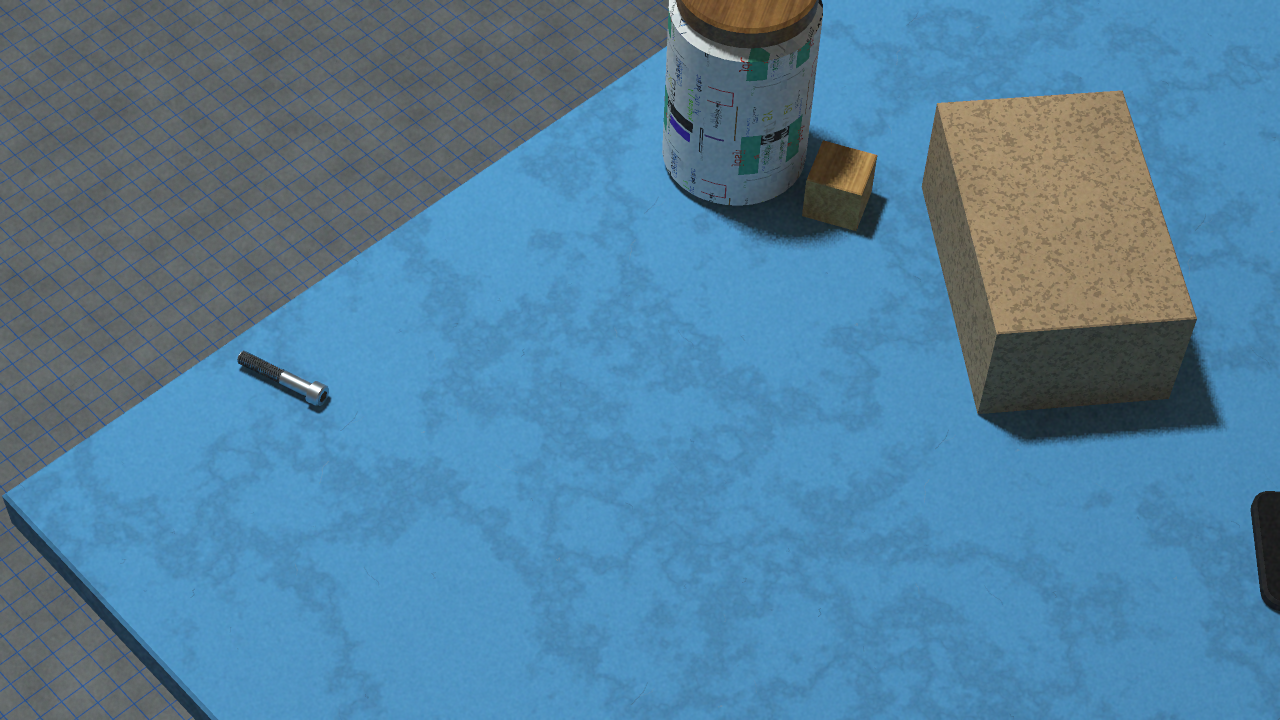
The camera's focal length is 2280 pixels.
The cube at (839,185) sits 1.28 metres from the camera.
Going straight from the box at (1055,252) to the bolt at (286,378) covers 0.41 metres.
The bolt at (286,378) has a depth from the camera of 1.22 metres.
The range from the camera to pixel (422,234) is 1.30 metres.
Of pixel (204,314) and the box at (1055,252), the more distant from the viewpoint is pixel (204,314).
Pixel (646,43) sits 2.67 metres from the camera.
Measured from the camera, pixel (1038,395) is 1.22 metres away.
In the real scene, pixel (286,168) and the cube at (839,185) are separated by 1.36 metres, point to point.
